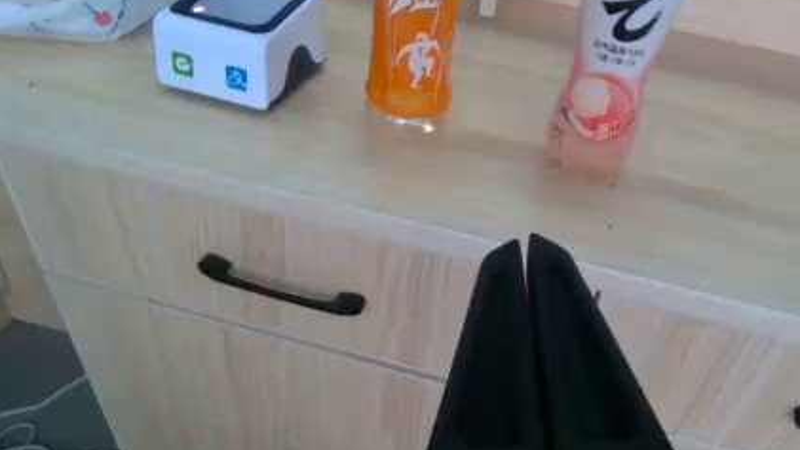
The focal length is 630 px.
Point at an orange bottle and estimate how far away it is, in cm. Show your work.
Location: (417, 29)
Edge pixels: (372, 33), (454, 38)
Apparent size = sqrt((454 - 372)**2 + (38 - 33)**2) = 82 px
Actual size ~ 5.9 cm
Distance from the camera = focal length * actual size / apparent size = 630 * 5.9 / 82 = 45.3 cm
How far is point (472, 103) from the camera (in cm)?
55.2
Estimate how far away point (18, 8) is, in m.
0.494
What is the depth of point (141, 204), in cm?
42.0
